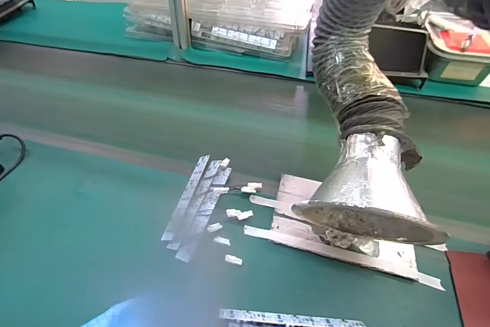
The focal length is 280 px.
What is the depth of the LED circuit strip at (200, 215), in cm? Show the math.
Edges: (227, 167), (181, 261)
Real span: about 18.3 cm
Span in pixels = sqrt((227 - 181)^2 + (261 - 167)^2) = 105 px
Distance = focal length * real span / span in pixels = 280 * 18.3 / 105 = 48.8 cm
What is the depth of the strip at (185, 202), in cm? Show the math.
Edges: (206, 155), (165, 241)
Real span: about 17.6 cm
Span in pixels = sqrt((206 - 165)^2 + (241 - 155)^2) = 95 px
Distance = focal length * real span / span in pixels = 280 * 17.6 / 95 = 51.9 cm
